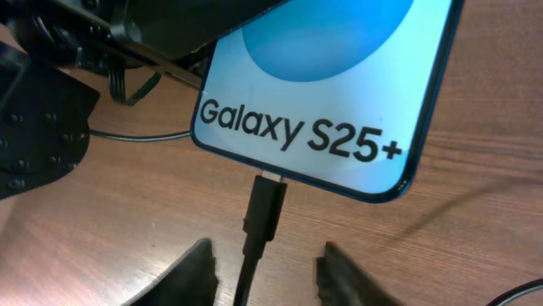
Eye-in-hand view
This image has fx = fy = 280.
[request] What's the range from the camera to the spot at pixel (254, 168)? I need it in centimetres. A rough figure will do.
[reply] 34 centimeters, roughly.
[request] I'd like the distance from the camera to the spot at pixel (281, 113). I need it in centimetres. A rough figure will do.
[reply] It's 8 centimeters away.
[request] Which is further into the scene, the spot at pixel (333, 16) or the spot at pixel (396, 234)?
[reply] The spot at pixel (396, 234) is further away.
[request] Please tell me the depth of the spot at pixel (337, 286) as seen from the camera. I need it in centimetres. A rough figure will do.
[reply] The depth is 7 centimeters.
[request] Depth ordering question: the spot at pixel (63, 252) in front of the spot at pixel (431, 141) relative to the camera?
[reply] Nope
